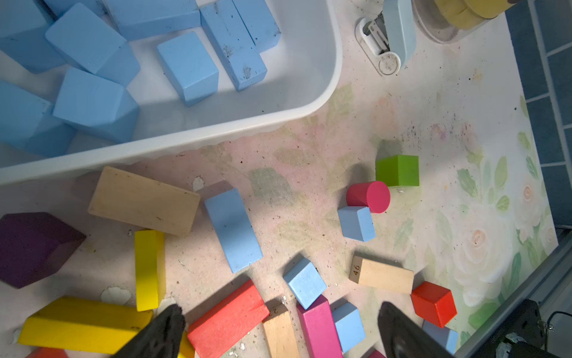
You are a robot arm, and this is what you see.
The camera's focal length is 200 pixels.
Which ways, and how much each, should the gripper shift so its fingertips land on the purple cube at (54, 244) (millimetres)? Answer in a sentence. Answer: To touch the purple cube at (54, 244), the robot must shift its gripper 132 mm to the left, 10 mm up and 30 mm forward.
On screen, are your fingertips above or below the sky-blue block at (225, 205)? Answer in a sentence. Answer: The fingertips appear below the sky-blue block at (225, 205) in the image.
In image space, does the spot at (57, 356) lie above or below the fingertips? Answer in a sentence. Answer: In the frame, the spot at (57, 356) is below the fingertips.
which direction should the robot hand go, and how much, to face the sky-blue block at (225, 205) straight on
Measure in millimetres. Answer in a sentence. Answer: The sideways and vertical offset from the gripper's axis to the sky-blue block at (225, 205) is 44 mm to the left and 6 mm up.
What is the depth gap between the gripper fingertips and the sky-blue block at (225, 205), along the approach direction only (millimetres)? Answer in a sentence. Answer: Looking down the gripper's axis, the fingertips are behind the sky-blue block at (225, 205) by 77 mm.
